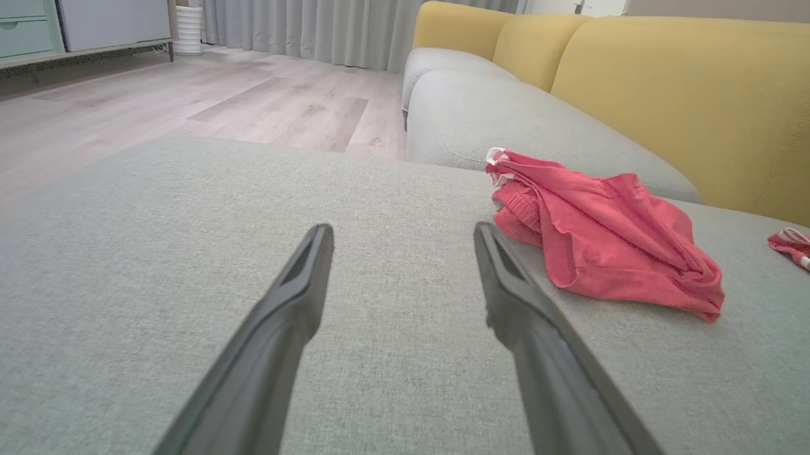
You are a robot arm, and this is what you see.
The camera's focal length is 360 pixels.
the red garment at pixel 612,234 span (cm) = 15.9
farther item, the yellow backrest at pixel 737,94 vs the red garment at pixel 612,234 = yellow backrest
